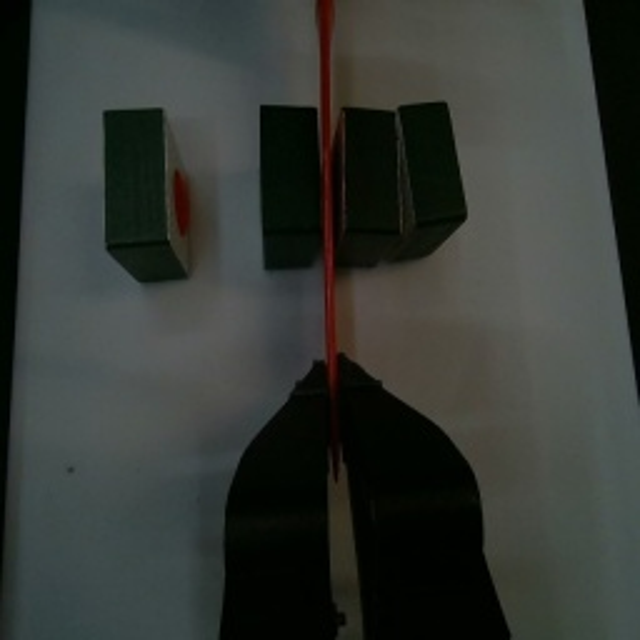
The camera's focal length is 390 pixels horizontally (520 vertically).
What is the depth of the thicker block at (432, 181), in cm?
13.0
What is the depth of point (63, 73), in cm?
15.5
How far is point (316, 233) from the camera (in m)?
0.125
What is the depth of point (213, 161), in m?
0.157
